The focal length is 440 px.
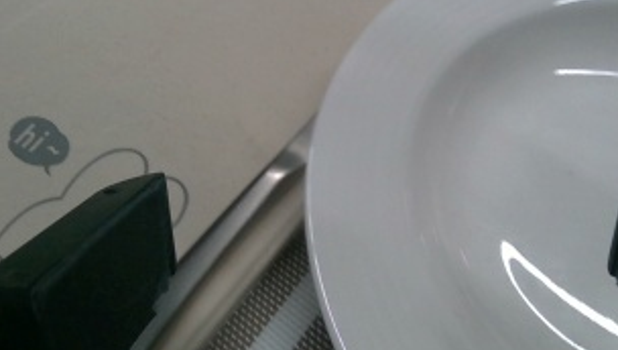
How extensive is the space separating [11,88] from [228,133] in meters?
0.103

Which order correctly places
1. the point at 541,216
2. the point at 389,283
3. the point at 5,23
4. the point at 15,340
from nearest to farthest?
the point at 15,340 → the point at 389,283 → the point at 541,216 → the point at 5,23

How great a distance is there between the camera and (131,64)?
0.199 m

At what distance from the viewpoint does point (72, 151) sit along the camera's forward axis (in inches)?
7.17

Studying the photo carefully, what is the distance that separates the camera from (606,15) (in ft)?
0.499

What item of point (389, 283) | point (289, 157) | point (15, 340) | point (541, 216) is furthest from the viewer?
point (289, 157)

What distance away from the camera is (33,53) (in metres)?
0.210

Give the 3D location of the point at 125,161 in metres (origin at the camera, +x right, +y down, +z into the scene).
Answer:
(-0.070, -0.005, 0.177)

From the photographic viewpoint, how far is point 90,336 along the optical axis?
0.220 feet

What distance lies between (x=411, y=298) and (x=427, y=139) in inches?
2.09

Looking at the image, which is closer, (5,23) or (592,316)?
(592,316)

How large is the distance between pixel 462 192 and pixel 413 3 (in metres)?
0.069

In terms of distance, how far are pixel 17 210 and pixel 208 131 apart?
75 mm

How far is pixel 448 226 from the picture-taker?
0.138m

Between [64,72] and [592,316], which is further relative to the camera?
[64,72]

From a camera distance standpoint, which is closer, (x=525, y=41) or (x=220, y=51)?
(x=525, y=41)

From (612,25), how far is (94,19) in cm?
22.4

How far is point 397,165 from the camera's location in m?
0.132

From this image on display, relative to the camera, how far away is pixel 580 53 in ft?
0.513

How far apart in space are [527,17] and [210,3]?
141 millimetres

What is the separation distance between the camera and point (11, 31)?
0.218 metres

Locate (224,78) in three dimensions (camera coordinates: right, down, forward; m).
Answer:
(-0.035, -0.041, 0.189)

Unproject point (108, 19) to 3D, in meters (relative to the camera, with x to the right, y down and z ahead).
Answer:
(-0.094, -0.074, 0.214)
